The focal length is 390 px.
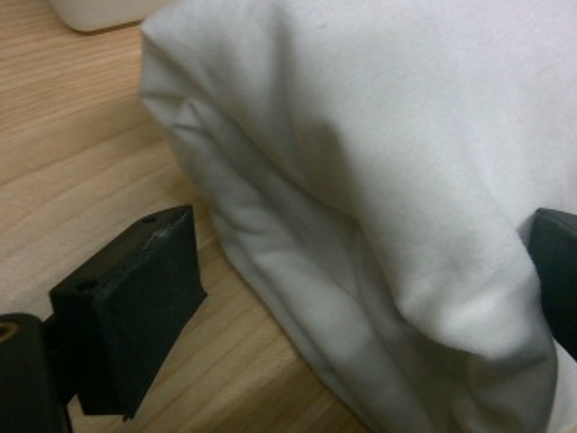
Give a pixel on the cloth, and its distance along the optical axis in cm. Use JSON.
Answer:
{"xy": [412, 181], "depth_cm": 6.2}

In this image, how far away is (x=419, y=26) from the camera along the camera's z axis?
0.067 m

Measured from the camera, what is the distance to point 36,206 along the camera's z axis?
0.335ft

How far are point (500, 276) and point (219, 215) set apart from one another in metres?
0.062

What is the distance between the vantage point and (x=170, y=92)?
82 mm

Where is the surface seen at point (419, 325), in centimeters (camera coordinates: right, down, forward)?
(2.3, 1.9, 6.6)

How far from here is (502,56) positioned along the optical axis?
0.241 feet

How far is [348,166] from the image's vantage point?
6.4 cm

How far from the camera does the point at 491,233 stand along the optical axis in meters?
0.064

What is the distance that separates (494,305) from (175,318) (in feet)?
0.203

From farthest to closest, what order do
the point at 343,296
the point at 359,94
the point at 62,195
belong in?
1. the point at 62,195
2. the point at 343,296
3. the point at 359,94

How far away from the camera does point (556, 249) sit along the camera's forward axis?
71 millimetres

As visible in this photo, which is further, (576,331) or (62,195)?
(62,195)

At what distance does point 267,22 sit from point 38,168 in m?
0.075

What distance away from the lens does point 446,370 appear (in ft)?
0.246

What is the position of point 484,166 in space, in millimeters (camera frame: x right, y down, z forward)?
(37, -10, 72)

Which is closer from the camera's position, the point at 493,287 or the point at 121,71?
the point at 493,287
